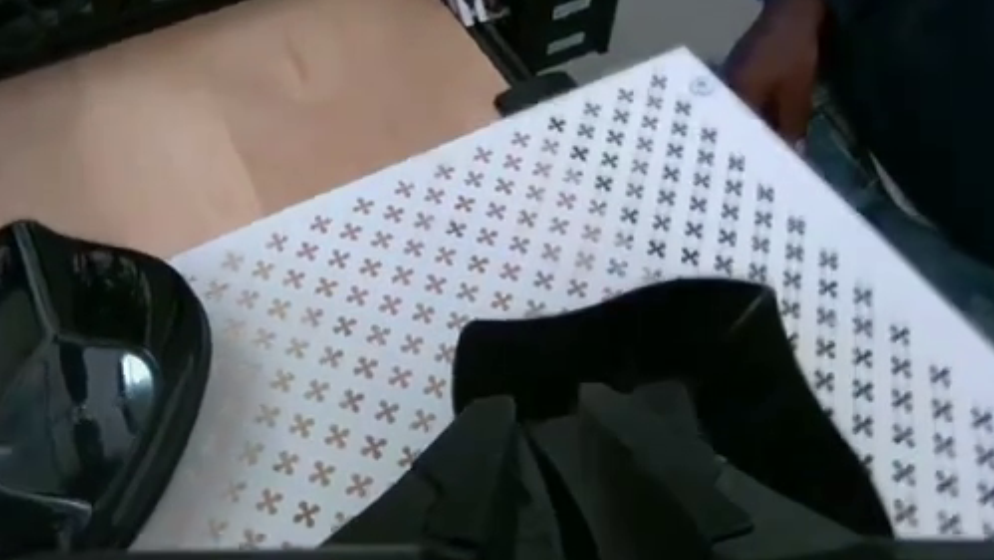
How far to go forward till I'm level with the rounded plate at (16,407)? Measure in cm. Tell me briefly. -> Roughly 4.1 centimeters ahead of the tips.
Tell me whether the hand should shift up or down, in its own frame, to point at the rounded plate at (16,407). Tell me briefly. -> Move the gripper down.
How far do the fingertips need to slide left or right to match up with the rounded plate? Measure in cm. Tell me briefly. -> Best guess: 12.4 centimeters to the left.
